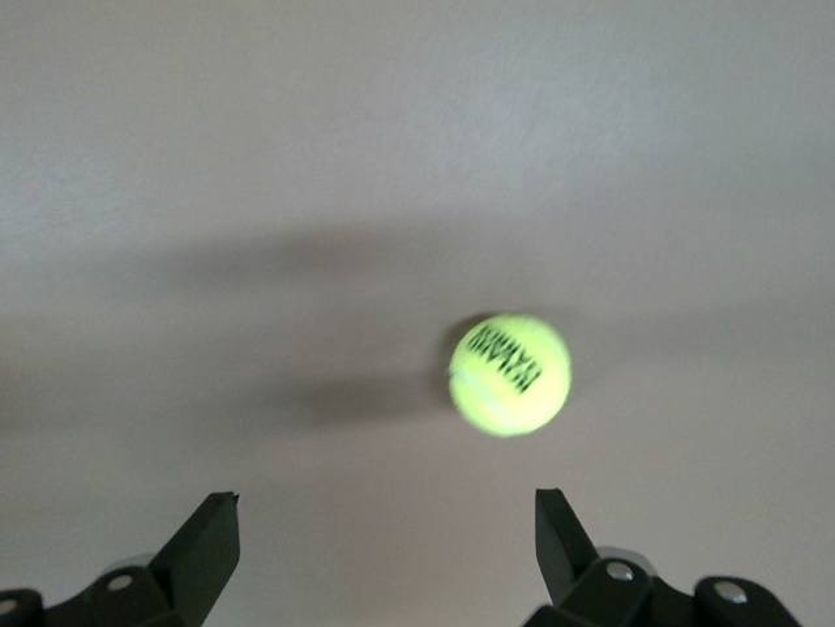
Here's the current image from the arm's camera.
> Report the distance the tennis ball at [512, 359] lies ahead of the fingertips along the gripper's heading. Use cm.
~10.2 cm
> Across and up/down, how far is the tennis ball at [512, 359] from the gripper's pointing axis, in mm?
59 mm right; 25 mm up
